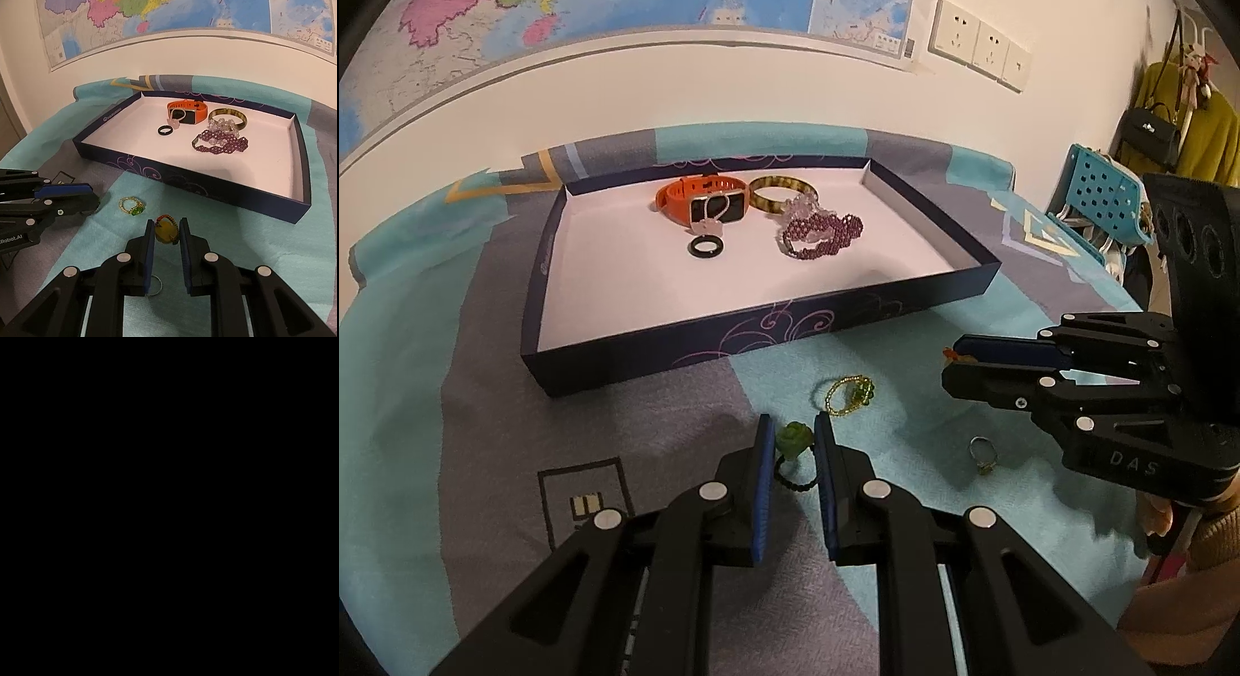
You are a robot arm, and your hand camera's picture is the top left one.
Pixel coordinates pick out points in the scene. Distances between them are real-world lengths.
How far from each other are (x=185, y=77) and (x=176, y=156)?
0.234m

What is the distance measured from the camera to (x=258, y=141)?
8.68 inches

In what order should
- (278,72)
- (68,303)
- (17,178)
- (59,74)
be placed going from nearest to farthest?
(68,303) < (17,178) < (278,72) < (59,74)

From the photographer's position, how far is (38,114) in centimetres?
86.4

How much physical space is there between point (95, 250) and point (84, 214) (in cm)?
4.4

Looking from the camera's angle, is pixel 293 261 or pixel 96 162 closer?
pixel 293 261

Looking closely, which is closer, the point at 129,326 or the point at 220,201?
the point at 129,326

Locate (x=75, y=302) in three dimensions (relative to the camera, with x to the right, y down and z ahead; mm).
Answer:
(-39, 54, 48)

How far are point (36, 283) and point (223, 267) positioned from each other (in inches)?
7.03

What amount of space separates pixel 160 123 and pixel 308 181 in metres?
0.227

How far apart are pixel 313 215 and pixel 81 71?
689mm

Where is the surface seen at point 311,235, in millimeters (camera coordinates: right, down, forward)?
(136, 60, 115)

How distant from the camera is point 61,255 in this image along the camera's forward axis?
133 mm

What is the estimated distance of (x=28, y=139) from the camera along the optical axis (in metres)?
0.355

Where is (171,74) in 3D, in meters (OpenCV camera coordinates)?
(0.007, -0.222, 0.368)

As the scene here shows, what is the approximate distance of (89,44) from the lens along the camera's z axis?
0.394 metres

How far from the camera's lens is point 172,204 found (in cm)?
16.5

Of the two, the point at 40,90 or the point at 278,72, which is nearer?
the point at 278,72

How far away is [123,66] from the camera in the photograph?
0.411 meters

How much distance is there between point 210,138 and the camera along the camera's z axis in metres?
0.221

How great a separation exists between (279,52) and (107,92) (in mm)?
454

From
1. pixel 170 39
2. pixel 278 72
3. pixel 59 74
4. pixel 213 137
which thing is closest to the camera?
pixel 213 137

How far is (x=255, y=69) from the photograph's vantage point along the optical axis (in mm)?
277
